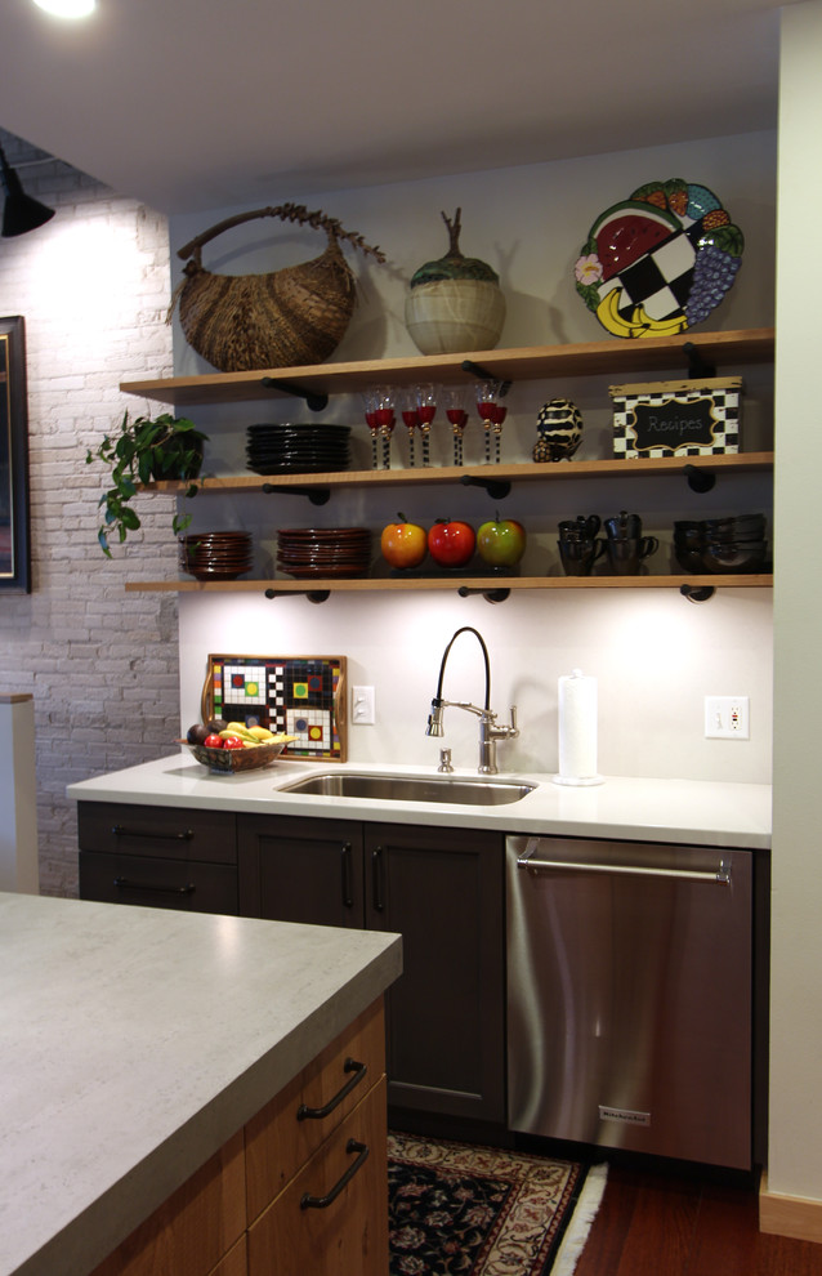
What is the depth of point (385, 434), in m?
3.127
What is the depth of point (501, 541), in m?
3.033
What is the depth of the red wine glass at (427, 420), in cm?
308.4
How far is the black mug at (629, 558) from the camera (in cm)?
288.3
